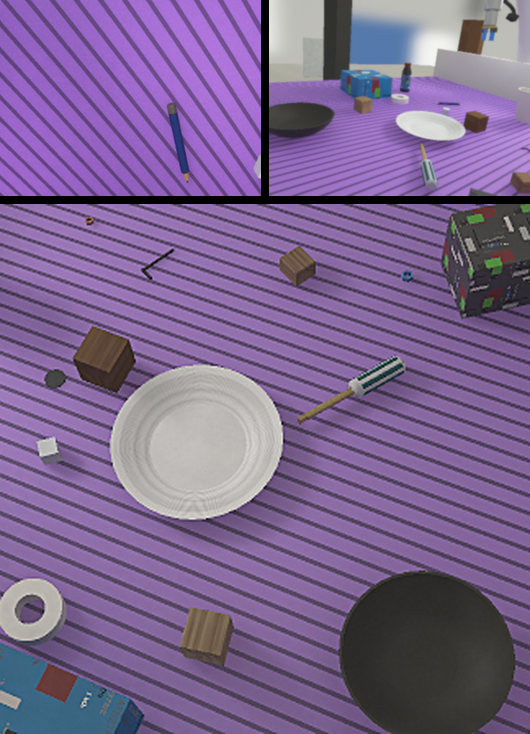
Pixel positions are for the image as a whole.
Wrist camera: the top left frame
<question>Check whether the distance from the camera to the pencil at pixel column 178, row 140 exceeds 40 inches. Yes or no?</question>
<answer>no</answer>
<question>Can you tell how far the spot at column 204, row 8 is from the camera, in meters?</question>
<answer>0.329</answer>
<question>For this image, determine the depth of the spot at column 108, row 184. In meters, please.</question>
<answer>0.413</answer>
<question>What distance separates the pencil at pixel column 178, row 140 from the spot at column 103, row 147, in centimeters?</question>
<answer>9.5</answer>
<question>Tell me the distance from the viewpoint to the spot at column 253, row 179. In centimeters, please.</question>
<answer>39.5</answer>
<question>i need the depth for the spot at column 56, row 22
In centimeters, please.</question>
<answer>34.6</answer>
